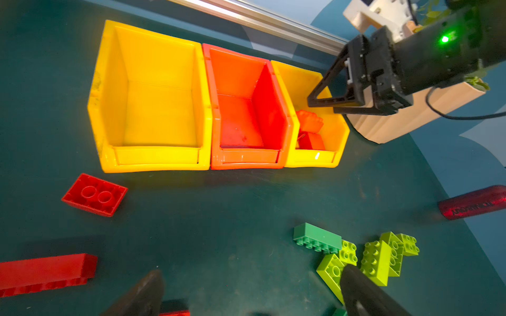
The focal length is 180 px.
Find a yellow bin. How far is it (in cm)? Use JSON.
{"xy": [150, 112], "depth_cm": 27.2}
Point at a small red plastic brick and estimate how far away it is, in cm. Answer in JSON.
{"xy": [95, 195], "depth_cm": 19.2}
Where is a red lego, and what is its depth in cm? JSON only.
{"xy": [57, 270], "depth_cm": 15.2}
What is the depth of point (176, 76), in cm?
29.6
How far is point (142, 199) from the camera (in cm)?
21.9
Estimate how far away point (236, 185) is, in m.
0.270
